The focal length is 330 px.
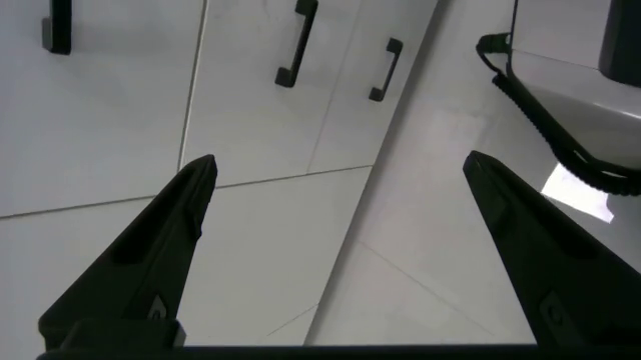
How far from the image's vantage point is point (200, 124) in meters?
0.312

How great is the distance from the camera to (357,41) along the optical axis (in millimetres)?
412

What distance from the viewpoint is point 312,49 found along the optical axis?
367 millimetres

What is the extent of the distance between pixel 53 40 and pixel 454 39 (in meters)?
0.623

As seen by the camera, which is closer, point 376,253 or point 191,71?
point 191,71

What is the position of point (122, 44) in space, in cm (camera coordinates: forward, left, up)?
(23.7, 14.4, 10.5)

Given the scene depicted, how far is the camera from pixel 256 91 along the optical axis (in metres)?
0.340

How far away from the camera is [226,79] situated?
1.014ft

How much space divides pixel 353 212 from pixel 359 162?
0.115m

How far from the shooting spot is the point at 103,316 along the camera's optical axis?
0.214 ft

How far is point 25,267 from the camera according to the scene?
0.264 m

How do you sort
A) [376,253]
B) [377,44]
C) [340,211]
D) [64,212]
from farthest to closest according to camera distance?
1. [376,253]
2. [340,211]
3. [377,44]
4. [64,212]

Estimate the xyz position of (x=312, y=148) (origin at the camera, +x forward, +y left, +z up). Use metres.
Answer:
(0.451, 0.009, 0.054)

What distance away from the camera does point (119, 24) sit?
230 mm

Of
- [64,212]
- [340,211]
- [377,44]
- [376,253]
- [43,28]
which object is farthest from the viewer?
[376,253]

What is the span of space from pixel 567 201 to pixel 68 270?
67.8 cm

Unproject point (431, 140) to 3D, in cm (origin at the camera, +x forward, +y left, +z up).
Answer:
(66.5, -22.6, 9.7)

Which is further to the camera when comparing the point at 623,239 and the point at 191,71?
the point at 623,239

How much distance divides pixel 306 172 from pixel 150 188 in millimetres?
214

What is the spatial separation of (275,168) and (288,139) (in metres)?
0.041

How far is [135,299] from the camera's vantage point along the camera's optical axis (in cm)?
7.0

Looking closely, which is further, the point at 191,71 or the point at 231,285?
the point at 231,285

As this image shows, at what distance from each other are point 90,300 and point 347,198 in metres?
0.527
